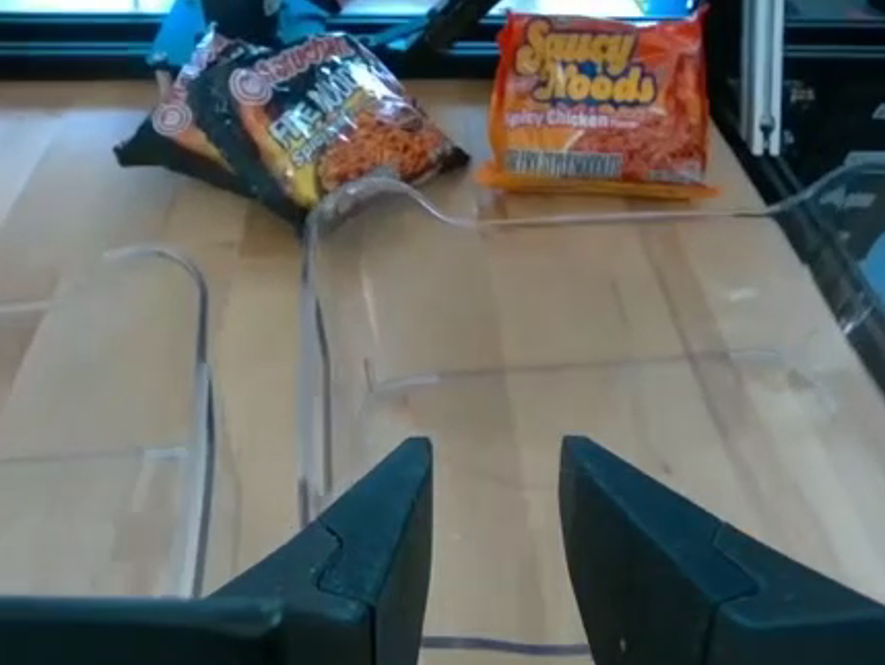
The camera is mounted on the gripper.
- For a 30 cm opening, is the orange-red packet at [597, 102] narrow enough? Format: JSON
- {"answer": true}
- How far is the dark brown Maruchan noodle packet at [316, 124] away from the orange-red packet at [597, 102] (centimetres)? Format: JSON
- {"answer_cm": 16.4}
